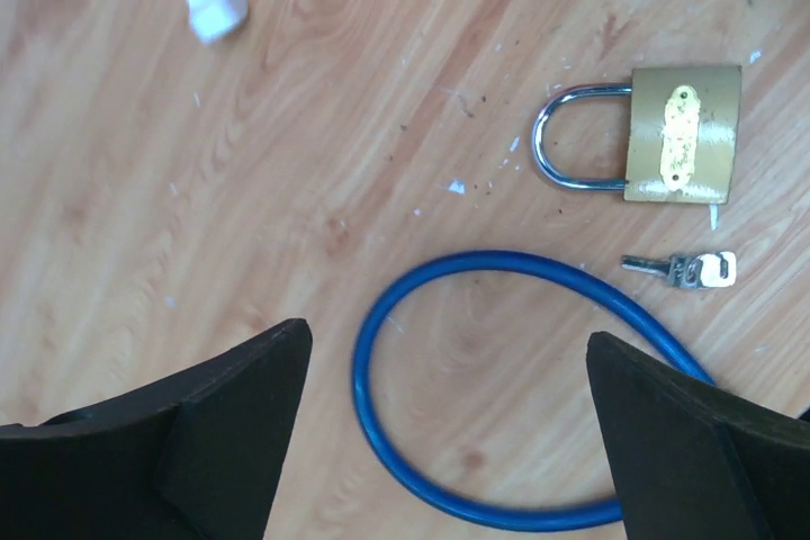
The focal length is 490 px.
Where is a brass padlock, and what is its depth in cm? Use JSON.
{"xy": [684, 98], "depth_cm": 23.5}
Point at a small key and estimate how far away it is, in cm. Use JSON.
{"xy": [704, 270], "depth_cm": 25.4}
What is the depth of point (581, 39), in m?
0.26
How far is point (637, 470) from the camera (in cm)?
10.8
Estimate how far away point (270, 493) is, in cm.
12.1
